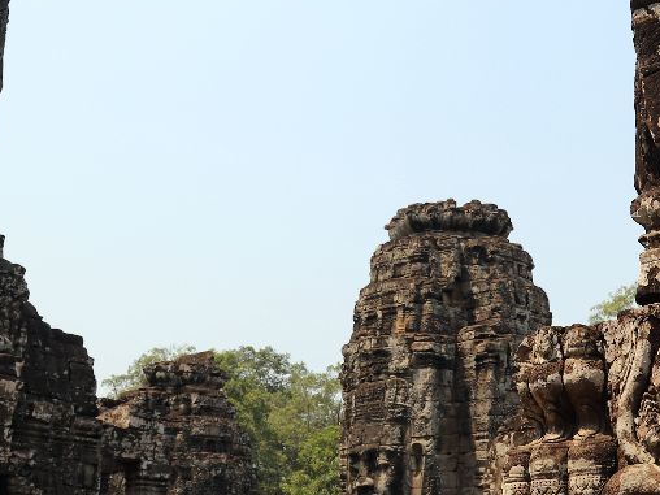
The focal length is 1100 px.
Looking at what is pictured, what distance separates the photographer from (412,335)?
24066mm

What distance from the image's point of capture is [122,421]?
1713 centimetres

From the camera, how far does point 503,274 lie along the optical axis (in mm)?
24412

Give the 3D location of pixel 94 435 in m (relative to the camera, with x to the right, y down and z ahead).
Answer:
(-2.83, 2.27, 14.19)

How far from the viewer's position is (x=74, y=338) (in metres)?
14.2

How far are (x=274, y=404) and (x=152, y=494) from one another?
107ft

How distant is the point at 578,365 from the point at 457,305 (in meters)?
20.3

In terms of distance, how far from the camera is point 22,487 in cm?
1256

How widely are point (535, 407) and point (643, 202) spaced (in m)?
1.15

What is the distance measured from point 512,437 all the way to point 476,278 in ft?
65.5

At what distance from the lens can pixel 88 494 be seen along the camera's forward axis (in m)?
13.9

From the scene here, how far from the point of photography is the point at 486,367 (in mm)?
23409

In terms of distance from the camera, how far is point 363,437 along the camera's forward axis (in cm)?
2416

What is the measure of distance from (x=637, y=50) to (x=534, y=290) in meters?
19.9

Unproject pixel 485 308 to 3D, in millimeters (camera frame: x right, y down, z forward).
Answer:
(3430, 1338, 24111)

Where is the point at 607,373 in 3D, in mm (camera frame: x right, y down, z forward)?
(1094, 498, 4289)

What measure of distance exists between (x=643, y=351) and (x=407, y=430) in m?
19.7

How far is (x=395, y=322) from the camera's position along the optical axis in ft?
80.9
